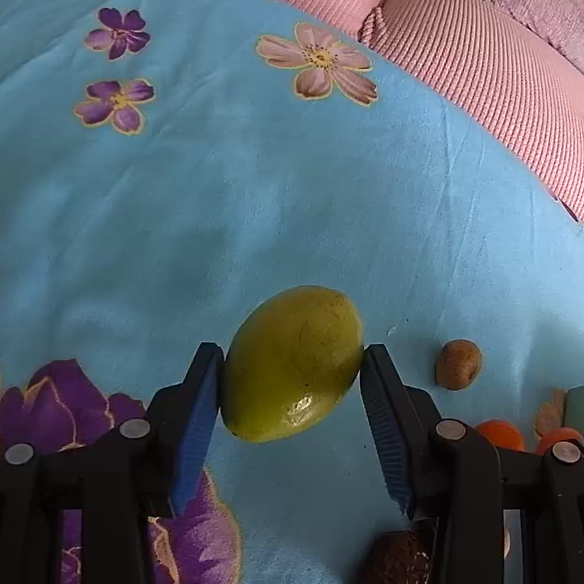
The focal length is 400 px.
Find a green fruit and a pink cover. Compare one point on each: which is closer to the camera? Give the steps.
Green fruit: at (293, 360), depth: about 10.1 cm
Pink cover: at (434, 28), depth: about 38.2 cm
Comparison: 10.1 < 38.2
Closer: green fruit
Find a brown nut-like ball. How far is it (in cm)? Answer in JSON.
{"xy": [459, 363], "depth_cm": 18.0}
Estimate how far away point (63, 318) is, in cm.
14.1
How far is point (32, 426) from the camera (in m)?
0.118
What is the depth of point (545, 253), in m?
0.262
